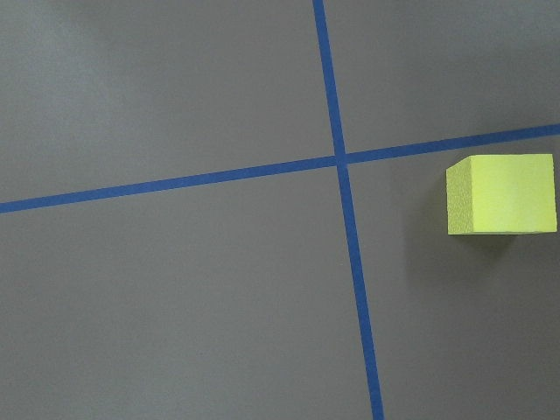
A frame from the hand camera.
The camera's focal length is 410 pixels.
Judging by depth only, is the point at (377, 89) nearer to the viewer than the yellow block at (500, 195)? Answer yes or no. No.
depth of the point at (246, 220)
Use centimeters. Approximately 38.7 cm.
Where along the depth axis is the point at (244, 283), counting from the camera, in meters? Approximately 0.384 m.
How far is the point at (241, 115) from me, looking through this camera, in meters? Approximately 0.394 m.
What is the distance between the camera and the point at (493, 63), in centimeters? Approximately 37.9 cm.
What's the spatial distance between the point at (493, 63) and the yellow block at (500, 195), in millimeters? Approximately 148 mm.
